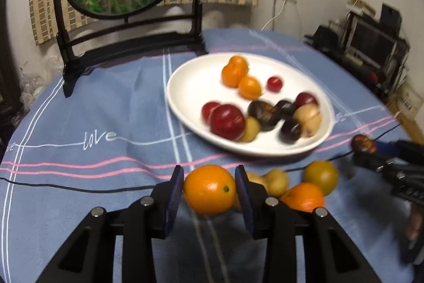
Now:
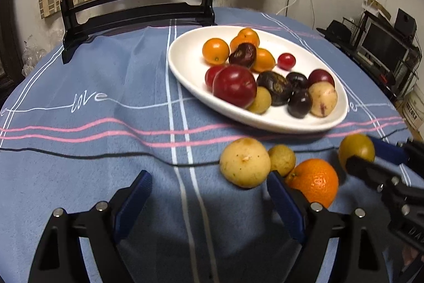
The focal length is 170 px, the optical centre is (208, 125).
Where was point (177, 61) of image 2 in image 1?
[175, 98]
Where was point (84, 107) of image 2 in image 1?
[96, 146]
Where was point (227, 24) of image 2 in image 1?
[216, 50]
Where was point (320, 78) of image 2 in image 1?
[305, 101]
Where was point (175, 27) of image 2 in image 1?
[169, 56]
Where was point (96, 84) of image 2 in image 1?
[102, 121]
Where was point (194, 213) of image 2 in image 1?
[205, 231]
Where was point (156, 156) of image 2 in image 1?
hidden
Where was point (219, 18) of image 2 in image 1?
[209, 42]
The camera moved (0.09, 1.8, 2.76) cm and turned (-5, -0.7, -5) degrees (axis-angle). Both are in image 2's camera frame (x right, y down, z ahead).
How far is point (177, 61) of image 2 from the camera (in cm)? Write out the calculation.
Match in image 1: (175, 98)
Lens distortion: too large to triangulate
Estimated depth ≈ 19.0 cm
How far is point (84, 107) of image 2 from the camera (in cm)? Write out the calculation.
Match in image 1: (96, 146)
Lens distortion: too large to triangulate
Estimated depth ≈ 15.5 cm
